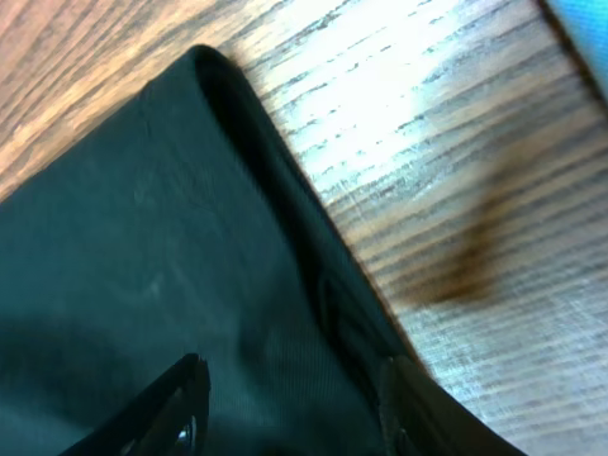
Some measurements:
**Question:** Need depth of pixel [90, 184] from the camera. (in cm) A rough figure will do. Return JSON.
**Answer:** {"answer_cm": 13}

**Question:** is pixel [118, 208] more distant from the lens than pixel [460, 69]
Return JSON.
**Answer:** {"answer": true}

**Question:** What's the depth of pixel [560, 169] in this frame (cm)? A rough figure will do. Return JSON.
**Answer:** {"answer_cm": 9}

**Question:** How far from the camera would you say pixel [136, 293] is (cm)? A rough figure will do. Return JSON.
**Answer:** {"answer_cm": 14}

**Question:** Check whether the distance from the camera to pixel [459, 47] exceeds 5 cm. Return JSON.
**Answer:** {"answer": true}

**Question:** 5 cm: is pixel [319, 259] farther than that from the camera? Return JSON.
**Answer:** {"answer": true}

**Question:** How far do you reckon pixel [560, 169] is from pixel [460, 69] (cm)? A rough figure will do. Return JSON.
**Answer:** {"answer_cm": 3}

